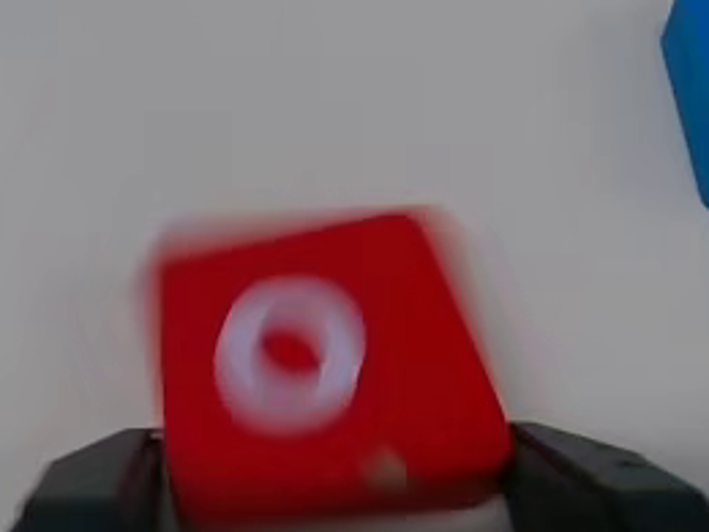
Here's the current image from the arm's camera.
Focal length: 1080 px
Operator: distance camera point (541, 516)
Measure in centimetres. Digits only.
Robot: 8.8
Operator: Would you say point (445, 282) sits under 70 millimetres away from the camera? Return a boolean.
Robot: false
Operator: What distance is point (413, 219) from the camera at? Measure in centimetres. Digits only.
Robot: 11.6
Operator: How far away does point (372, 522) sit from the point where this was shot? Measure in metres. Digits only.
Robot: 0.110
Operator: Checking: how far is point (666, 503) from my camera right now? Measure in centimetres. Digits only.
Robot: 7.7
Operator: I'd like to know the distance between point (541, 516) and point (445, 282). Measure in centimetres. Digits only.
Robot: 2.8
